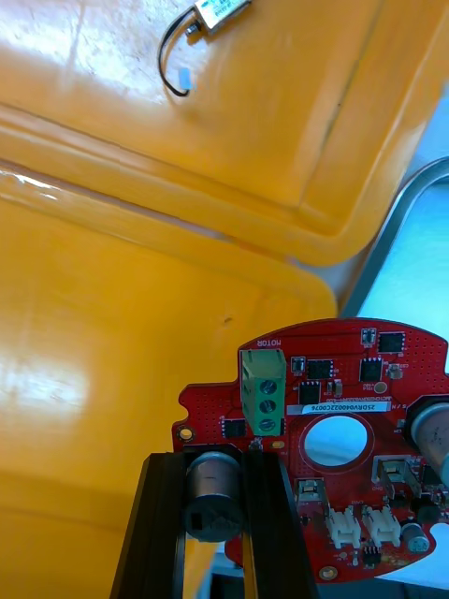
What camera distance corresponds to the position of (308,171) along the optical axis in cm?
23.2

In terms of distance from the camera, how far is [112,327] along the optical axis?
25.7 cm

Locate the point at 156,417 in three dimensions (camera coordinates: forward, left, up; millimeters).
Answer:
(286, 46, -99)

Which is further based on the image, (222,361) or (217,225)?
(222,361)

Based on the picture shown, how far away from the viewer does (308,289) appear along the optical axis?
0.19 metres

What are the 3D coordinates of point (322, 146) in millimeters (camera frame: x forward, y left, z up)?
(227, -66, 89)

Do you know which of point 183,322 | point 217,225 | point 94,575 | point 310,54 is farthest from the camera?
point 94,575

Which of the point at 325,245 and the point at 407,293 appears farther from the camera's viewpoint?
the point at 407,293

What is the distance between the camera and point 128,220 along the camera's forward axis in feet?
0.56

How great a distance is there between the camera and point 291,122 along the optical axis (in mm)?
221

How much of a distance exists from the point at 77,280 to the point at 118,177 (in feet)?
0.34

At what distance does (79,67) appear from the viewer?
20.3cm

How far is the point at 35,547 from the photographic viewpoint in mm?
296

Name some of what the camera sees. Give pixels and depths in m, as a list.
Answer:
- round red circuit board (338,440): 0.290 m

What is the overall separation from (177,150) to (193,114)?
22 millimetres

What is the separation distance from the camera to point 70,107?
8.24 inches

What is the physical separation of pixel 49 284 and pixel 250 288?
0.14 m

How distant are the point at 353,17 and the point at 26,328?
0.917 feet
